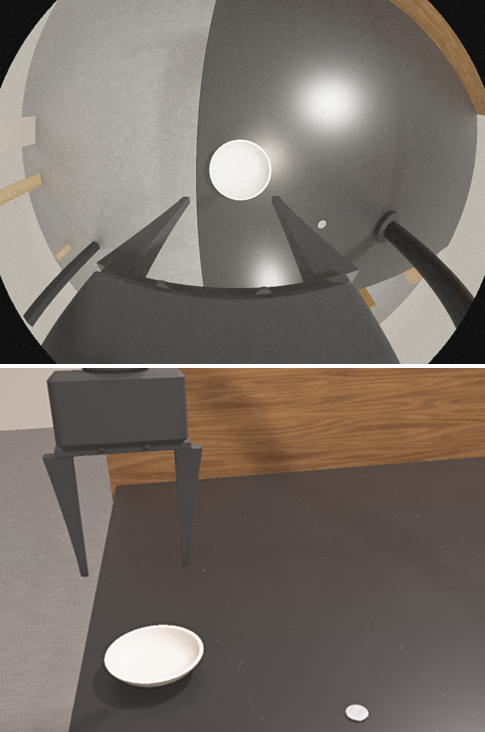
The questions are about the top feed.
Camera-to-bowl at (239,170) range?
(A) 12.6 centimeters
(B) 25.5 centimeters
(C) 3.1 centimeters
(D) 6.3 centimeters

(B)

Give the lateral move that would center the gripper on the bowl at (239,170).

right by 1.0 centimeters

